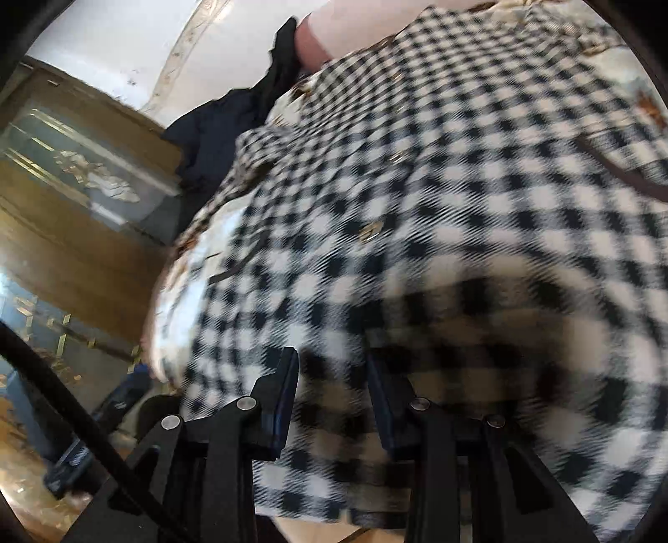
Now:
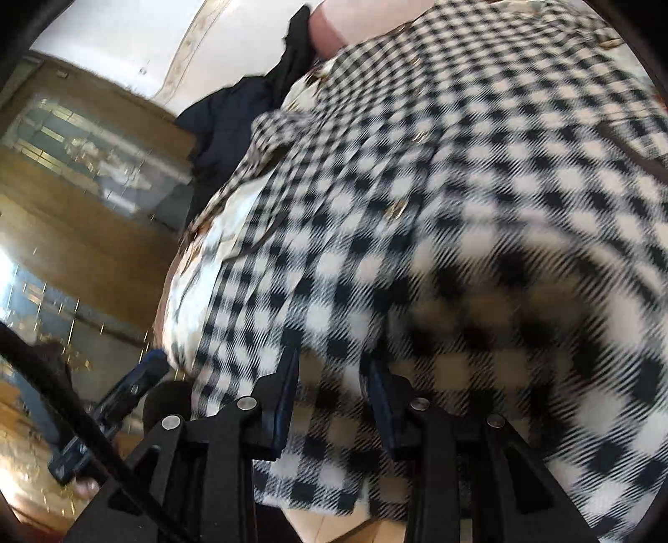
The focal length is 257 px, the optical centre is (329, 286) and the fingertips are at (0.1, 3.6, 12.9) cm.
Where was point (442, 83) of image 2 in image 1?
[422, 100]
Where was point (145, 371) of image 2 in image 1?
[130, 389]
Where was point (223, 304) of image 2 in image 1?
[209, 321]
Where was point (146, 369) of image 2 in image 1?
[132, 385]
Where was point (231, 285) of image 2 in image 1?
[217, 302]
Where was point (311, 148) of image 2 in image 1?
[294, 166]
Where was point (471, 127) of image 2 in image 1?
[447, 146]
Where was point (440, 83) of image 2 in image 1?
[420, 100]
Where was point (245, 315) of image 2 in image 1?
[231, 334]
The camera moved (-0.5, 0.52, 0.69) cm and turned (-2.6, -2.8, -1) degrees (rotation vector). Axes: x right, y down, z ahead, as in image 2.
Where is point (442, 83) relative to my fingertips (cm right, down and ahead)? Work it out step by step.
Same point in image 1: (422, 100)
Lens distortion: too large to triangulate
Depth ≈ 14.9 cm
Right of the camera ≈ 9.5 cm
Down from the camera ≈ -17.1 cm
From the fingertips = (right, down, depth) - fingertips = (9.5, -17.1, 14.9) - (0.1, 3.6, 12.9) = (9.4, -20.7, 2.0) cm
Between the fingers? no
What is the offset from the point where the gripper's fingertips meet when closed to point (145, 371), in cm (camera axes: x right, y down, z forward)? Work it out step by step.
Same point in image 1: (130, 389)
Lens distortion: too large to triangulate
Depth ≈ 18.3 cm
Right of the camera ≈ -17.1 cm
Down from the camera ≈ 7.9 cm
From the fingertips = (right, down, depth) - fingertips = (-17.1, 7.9, 18.3) - (0.1, 3.6, 12.9) = (-17.2, 4.3, 5.4) cm
Between the fingers? no
